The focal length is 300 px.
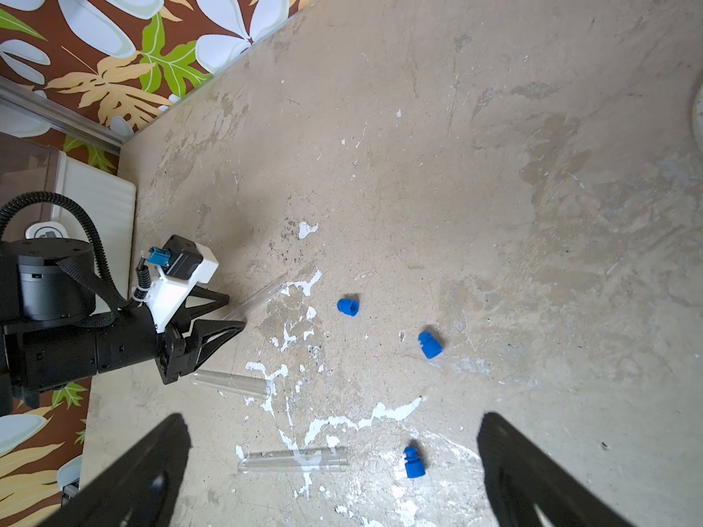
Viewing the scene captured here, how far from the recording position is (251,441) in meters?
0.36

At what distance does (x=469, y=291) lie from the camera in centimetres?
26.9

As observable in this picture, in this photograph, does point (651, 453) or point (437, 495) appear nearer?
point (651, 453)

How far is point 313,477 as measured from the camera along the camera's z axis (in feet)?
1.02

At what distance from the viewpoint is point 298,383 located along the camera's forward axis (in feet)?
1.11

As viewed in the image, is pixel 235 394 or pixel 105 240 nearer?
pixel 235 394

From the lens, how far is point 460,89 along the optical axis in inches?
11.91

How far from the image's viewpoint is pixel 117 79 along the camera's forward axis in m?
0.56

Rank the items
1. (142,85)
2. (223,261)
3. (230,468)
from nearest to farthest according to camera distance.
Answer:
1. (230,468)
2. (223,261)
3. (142,85)

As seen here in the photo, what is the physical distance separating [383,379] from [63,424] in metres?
0.72

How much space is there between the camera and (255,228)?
41.3 cm

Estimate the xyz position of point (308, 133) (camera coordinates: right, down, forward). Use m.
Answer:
(-0.059, -0.163, 0.393)

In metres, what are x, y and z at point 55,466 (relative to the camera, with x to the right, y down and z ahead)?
(-0.598, 0.382, 0.556)

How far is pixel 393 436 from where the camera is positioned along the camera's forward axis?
0.28 metres

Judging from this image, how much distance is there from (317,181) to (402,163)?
11.1 centimetres

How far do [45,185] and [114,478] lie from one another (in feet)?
2.06

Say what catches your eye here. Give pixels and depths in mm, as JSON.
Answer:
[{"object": "stoppers", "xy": [347, 306], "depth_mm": 309}]

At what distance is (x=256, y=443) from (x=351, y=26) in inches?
20.00
